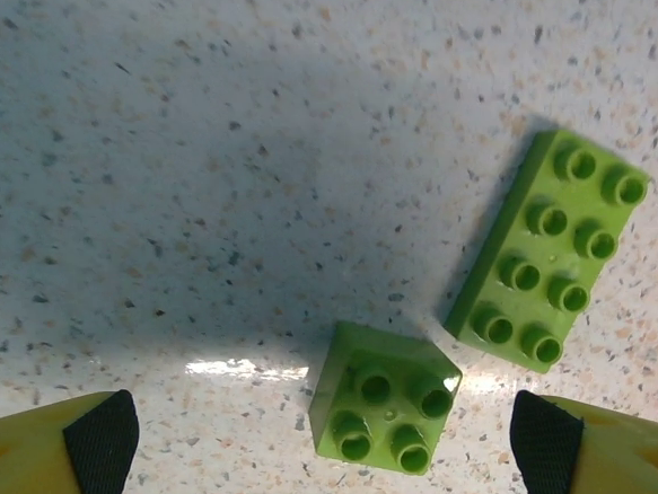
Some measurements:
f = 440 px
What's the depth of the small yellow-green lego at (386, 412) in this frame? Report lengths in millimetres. 113 mm
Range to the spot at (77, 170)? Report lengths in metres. 0.110 m
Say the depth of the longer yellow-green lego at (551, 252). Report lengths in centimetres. 12.3 cm
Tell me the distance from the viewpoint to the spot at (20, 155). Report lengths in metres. 0.108 m
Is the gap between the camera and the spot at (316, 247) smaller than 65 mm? no
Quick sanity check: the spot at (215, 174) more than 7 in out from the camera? no
